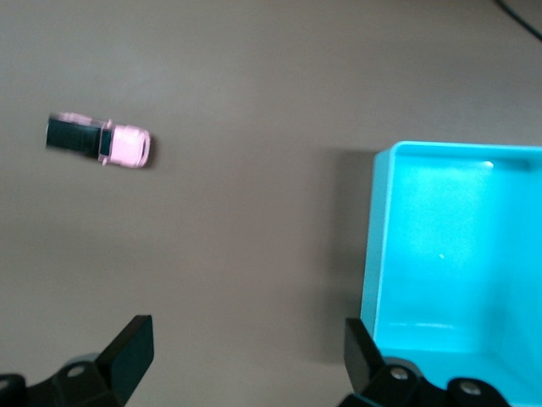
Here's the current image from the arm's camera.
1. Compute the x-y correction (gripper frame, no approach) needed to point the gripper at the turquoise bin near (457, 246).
To center the turquoise bin near (457, 246) on the tool axis, the gripper moves 286 mm right and 38 mm down.
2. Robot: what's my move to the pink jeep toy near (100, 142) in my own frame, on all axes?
Go 216 mm left, 110 mm up and 286 mm forward.
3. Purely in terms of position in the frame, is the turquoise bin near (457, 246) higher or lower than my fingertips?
The turquoise bin near (457, 246) is higher in the frame.
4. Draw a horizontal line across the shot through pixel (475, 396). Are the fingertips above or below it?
The fingertips appear above pixel (475, 396) in the shot.
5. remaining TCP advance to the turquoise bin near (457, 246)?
311 mm or so.
